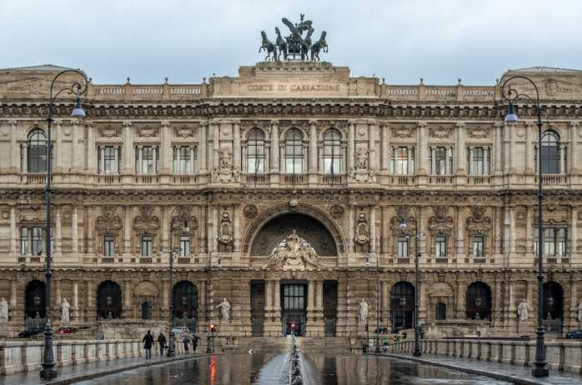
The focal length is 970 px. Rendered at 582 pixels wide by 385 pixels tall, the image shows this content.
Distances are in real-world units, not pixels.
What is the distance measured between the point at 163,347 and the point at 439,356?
19.1 meters

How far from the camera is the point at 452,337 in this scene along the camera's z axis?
7844cm

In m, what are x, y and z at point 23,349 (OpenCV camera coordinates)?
(-11.32, 6.66, 40.97)

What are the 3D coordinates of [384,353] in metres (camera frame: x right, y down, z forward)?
(7.01, 12.06, 72.25)

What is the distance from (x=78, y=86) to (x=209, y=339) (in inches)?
1316

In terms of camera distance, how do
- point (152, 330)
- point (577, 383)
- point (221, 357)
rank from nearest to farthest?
point (577, 383)
point (221, 357)
point (152, 330)

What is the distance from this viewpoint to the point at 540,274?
43312 mm

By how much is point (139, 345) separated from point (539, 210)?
98.4 feet

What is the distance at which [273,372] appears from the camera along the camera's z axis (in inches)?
1677

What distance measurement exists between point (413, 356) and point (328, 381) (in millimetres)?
26576

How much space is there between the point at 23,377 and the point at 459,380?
54.9 ft

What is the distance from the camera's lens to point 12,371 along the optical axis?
39281mm

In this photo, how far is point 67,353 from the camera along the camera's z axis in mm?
47344

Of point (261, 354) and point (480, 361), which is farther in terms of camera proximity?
point (261, 354)

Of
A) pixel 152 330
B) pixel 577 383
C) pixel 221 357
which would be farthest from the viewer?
pixel 152 330

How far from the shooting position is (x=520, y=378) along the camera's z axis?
116 feet

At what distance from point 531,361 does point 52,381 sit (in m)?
21.4

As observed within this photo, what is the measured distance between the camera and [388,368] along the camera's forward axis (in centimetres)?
4591

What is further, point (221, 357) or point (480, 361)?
point (221, 357)

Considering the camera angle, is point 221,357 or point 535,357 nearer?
point 535,357

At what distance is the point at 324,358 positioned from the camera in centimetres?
6241

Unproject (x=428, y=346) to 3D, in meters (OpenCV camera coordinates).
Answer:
(9.73, 10.85, 68.19)

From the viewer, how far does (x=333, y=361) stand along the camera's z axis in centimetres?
5675
